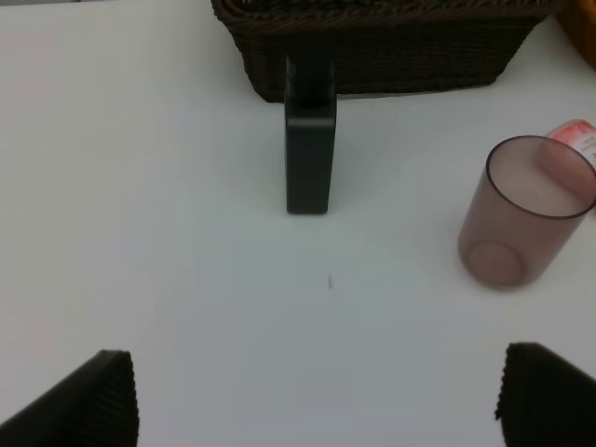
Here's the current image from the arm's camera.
Measured from the camera, the point at column 572, row 35 is 0.587 m away.
From the look of it, the point at column 262, row 120 is 0.510 m from the camera.
Relative to the camera, the point at column 1, row 131 sits at a depth of 0.493 m.
From the viewpoint of this photo, the point at column 72, row 279 is 0.409 m away.
